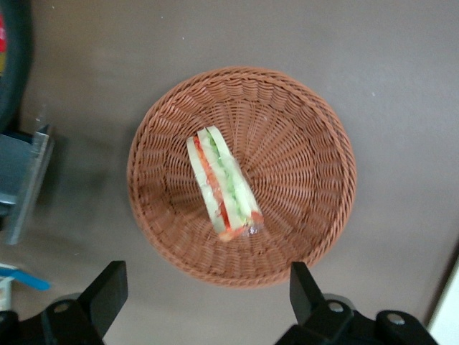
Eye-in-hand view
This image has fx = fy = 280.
horizontal and vertical fingertip correction for the basket at (x=285, y=136): right: 8.7 cm; up: 6.9 cm
finger-to-small triangular white-bread sandwich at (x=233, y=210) gap: 13.6 cm
forward gap from the jaw tips along the tool axis to the basket at (x=285, y=136): 22.9 cm
